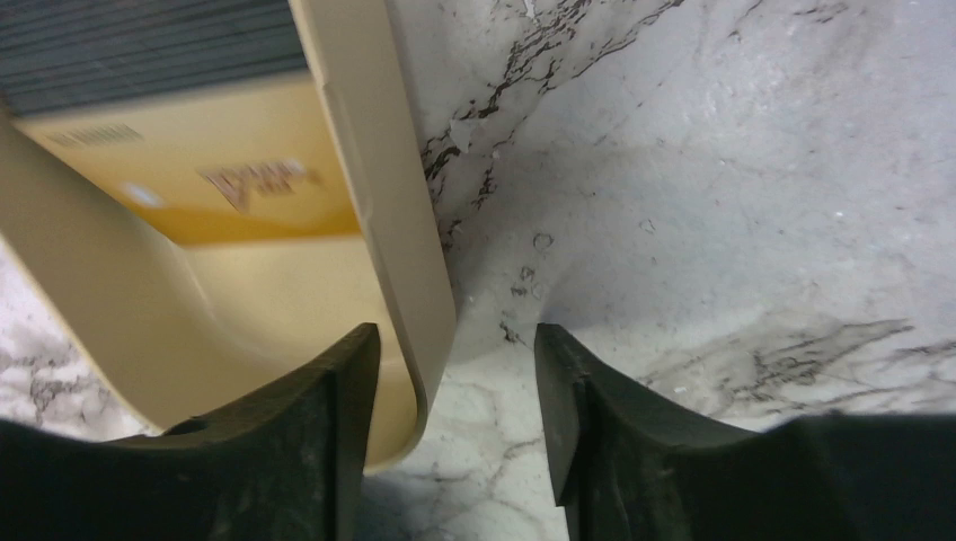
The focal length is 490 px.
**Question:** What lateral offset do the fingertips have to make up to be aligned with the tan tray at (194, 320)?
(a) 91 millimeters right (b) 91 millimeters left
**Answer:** b

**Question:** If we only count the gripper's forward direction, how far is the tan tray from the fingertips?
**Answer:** 14 millimeters.

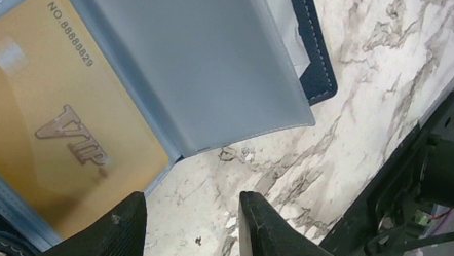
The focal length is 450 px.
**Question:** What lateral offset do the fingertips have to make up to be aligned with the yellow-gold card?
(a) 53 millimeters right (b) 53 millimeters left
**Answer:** b

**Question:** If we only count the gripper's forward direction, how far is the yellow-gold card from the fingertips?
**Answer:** 24 millimeters.

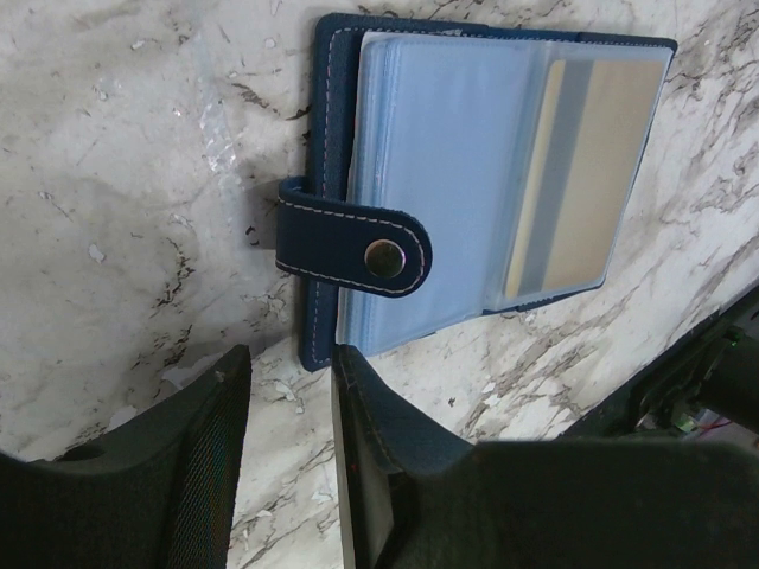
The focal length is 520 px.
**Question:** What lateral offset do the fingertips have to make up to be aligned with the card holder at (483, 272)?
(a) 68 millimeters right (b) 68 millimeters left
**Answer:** a

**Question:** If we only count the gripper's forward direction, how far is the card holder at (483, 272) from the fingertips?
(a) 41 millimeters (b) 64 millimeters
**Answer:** a

